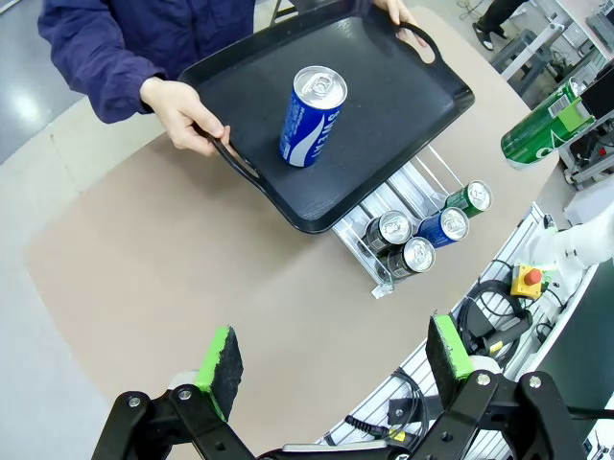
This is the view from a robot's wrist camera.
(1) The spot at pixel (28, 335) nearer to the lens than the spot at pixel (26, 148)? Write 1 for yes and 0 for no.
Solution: 1
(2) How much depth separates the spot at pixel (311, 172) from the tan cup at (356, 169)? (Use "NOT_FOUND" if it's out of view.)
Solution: NOT_FOUND
